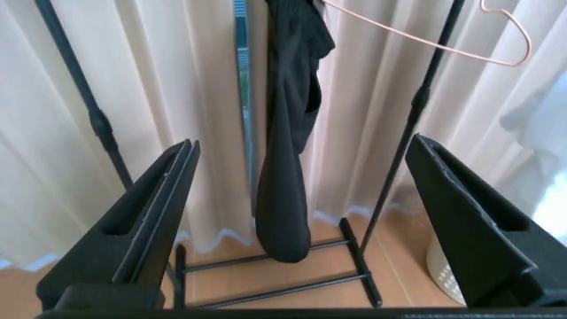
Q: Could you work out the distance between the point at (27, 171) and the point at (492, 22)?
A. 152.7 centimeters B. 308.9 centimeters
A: A. 152.7 centimeters
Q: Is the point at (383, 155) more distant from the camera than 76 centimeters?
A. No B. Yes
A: B. Yes
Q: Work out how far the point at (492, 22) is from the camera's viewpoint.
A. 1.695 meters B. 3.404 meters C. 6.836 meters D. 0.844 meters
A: D. 0.844 meters
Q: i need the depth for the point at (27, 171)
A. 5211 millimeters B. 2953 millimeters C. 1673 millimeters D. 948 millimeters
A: D. 948 millimeters
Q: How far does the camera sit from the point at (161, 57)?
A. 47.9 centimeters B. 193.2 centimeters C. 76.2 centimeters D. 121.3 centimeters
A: C. 76.2 centimeters
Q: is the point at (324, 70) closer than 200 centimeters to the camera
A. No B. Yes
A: B. Yes
